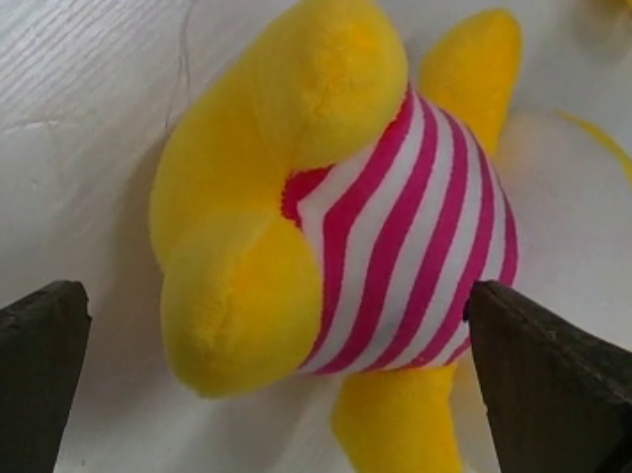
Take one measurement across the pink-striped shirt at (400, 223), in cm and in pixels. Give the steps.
Physical size ≈ 6.1 cm
Edge pixels: (390, 125), (415, 366)
Apparent size = √((415 - 390)² + (366 - 125)²) = 242 px
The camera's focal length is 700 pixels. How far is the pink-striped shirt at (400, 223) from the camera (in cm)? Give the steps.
Distance = focal length · physical size / apparent size = 700 · 6.1 / 242 = 17.6 cm
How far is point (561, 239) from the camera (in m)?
0.184
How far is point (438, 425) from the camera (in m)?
0.179
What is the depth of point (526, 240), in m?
0.183
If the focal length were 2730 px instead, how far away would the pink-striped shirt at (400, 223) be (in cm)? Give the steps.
Distance = focal length · physical size / apparent size = 2730 · 6.1 / 242 = 68.8 cm
